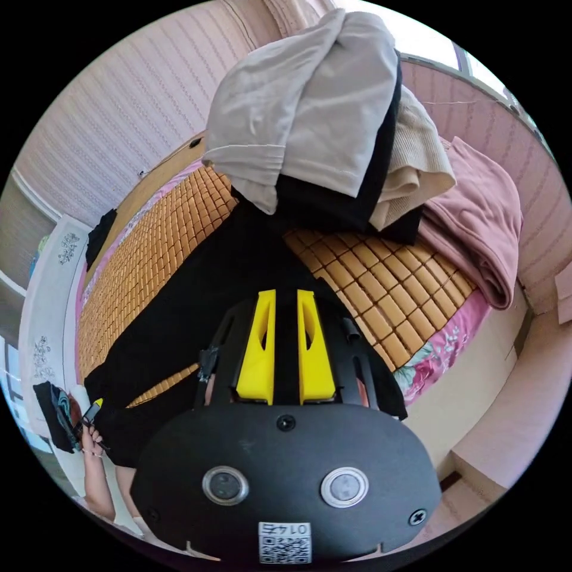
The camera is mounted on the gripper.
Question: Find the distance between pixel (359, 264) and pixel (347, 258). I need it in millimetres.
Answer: I'd say 24 mm.

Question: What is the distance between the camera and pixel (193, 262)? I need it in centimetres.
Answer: That's 36.8 cm.

